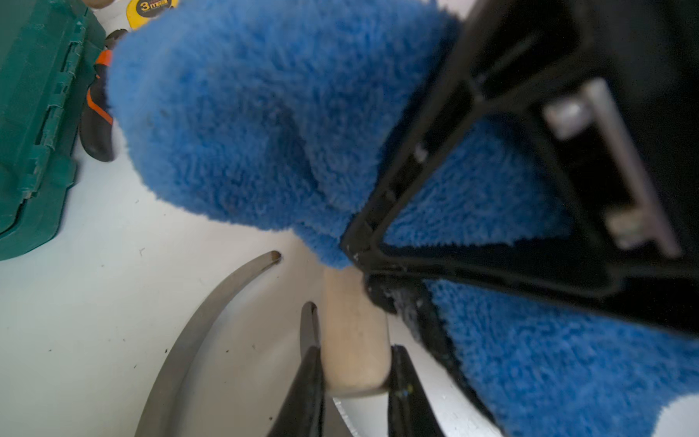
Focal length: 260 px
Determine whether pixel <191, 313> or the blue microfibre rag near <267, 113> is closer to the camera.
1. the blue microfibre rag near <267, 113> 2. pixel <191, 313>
1
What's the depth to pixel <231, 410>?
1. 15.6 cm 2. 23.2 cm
1
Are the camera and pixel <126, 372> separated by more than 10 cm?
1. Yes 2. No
1
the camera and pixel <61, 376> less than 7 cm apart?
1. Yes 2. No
2
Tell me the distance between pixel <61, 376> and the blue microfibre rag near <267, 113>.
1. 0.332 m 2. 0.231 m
2
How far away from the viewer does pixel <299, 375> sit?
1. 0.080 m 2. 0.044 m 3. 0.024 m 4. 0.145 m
1
